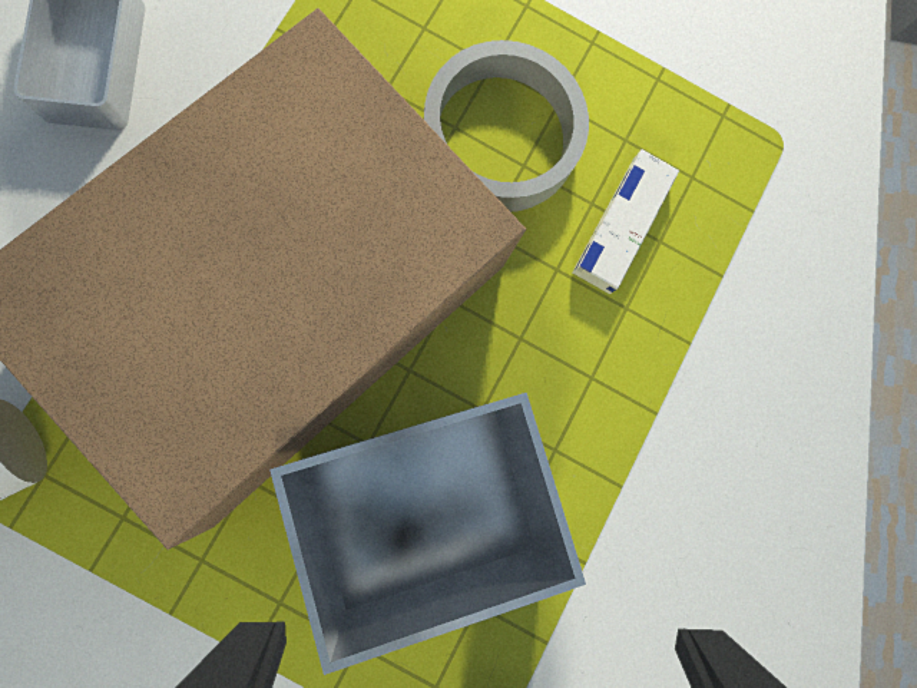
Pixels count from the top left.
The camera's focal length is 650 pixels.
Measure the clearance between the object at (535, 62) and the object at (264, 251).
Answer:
approx. 0.008 m
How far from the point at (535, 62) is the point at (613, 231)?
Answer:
approx. 0.106 m
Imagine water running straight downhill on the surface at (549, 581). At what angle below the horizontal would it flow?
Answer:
approx. 89°
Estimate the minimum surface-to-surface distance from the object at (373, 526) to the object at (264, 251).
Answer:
approx. 0.005 m
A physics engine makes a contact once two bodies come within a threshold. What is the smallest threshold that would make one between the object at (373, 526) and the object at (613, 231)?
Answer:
approx. 0.088 m
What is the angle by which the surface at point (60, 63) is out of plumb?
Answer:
approx. 90°
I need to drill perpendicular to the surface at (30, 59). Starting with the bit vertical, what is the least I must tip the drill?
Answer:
approx. 90°
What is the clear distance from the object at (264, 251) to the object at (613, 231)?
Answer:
approx. 0.041 m
